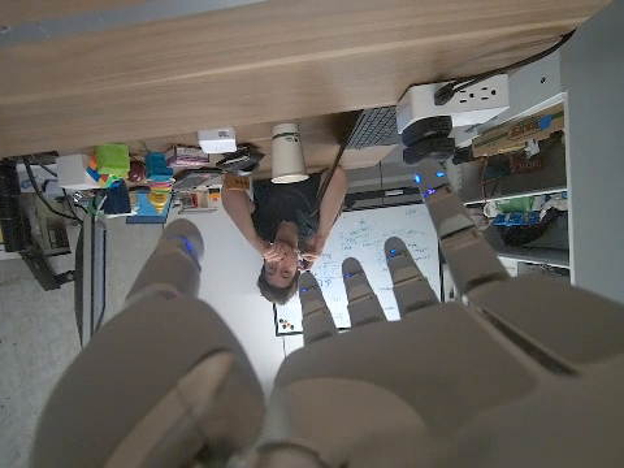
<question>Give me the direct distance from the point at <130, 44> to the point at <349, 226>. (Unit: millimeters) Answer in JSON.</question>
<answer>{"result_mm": 1835}</answer>
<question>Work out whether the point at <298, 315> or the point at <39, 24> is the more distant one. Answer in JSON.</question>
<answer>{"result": "point at <298, 315>"}</answer>
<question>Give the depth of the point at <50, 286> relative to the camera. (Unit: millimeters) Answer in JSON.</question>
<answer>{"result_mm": 926}</answer>
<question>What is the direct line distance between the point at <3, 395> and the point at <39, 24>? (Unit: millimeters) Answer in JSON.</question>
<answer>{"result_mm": 1384}</answer>
